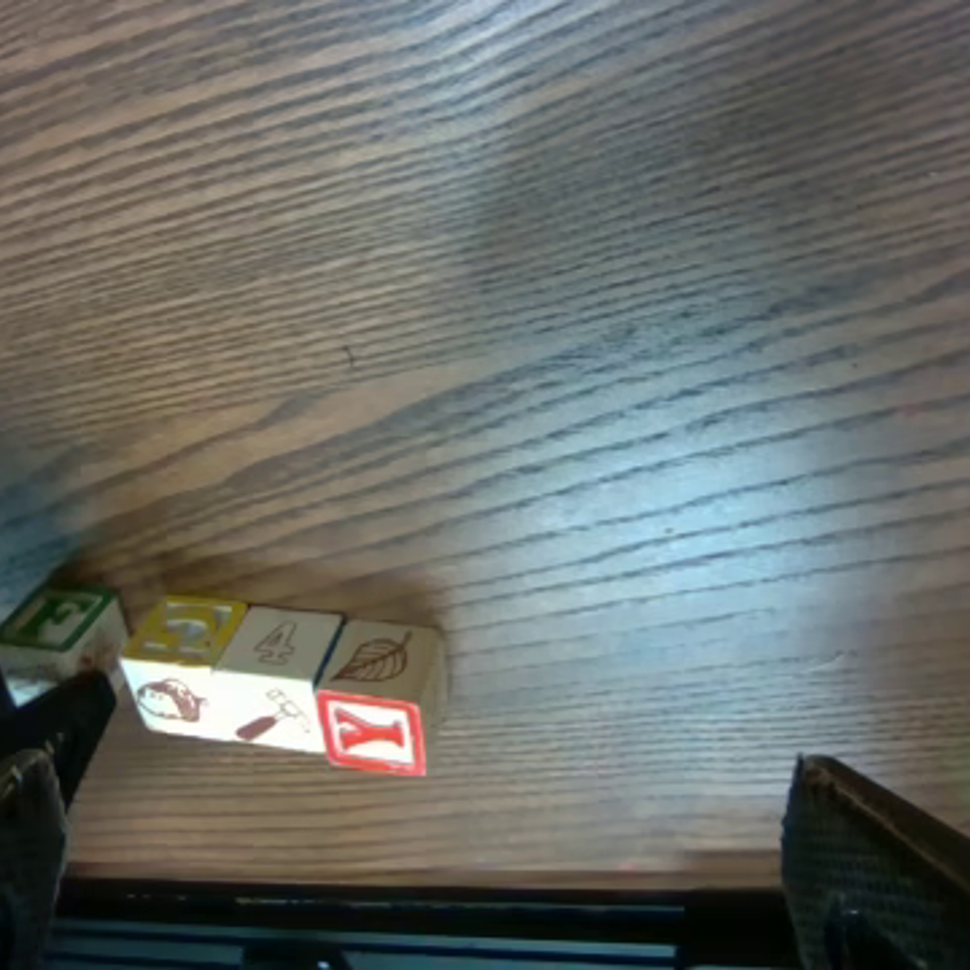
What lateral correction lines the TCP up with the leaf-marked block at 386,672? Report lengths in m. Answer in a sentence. To line the gripper up with the leaf-marked block at 386,672, it needs to move 0.009 m left.
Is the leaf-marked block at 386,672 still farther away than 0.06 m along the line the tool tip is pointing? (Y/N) Y.
